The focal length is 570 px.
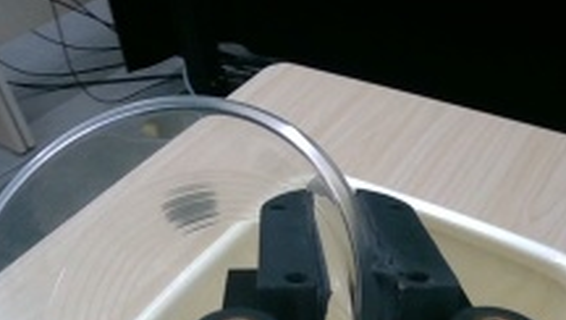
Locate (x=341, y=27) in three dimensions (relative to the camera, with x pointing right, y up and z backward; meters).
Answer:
(0.139, 0.308, -1.359)

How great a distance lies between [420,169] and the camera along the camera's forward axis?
51.9cm

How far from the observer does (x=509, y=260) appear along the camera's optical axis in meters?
0.252

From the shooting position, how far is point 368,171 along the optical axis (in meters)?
0.525

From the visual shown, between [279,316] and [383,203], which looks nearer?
[279,316]

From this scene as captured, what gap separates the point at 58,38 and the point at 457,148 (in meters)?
2.168

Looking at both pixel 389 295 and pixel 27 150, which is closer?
pixel 389 295

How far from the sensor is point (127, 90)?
1.996 meters

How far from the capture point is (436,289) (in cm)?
7.8

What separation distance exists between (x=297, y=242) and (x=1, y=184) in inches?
70.14

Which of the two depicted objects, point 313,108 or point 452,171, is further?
point 313,108

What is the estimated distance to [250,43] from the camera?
1.656 m

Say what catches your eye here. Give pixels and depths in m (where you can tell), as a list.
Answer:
- cream bin [520, 268]: 0.251 m
- clear glass bowl [87, 268]

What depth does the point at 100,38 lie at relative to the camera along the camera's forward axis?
233.8 centimetres

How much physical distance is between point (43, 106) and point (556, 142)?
5.928 feet

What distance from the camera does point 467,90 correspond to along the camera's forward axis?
117.7cm

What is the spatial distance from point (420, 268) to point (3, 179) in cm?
180.9

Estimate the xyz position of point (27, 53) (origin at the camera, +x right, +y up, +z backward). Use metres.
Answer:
(-1.015, 0.419, -2.303)
